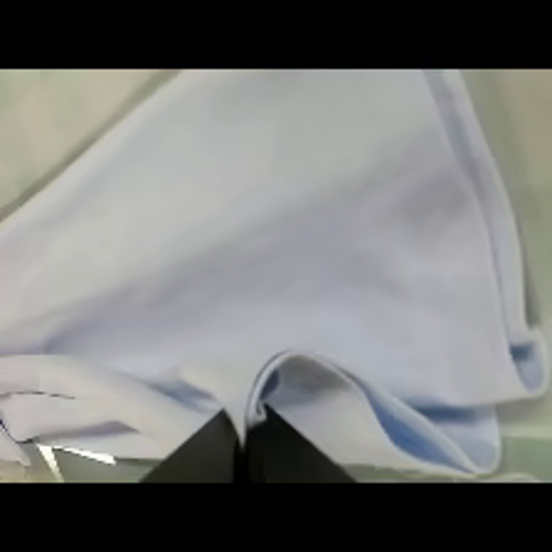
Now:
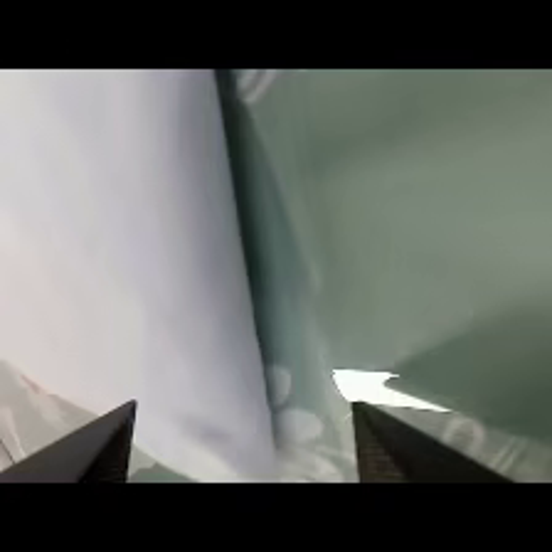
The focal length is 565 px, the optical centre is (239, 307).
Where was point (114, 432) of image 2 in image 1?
on the gripper
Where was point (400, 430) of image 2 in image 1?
on the gripper
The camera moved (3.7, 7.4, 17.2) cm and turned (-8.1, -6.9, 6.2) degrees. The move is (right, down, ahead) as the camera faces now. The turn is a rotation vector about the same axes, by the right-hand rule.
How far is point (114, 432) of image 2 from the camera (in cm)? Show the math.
Same point in image 1: it moves with the camera, so can't triangulate
Depth by eye: about 16.7 cm
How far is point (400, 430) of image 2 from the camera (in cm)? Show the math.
Same point in image 1: it moves with the camera, so can't triangulate
Depth by eye: about 16.6 cm
